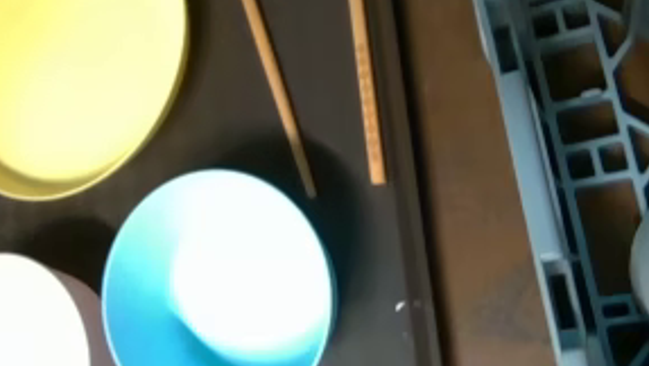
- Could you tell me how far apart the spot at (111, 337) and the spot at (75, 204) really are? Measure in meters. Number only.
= 0.106
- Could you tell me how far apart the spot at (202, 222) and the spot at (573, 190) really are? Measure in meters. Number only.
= 0.178
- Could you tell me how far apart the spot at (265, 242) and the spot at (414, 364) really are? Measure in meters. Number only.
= 0.093
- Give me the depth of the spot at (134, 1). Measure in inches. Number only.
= 16.7
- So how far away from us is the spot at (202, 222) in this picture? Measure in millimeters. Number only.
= 375
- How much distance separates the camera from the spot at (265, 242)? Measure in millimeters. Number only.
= 372
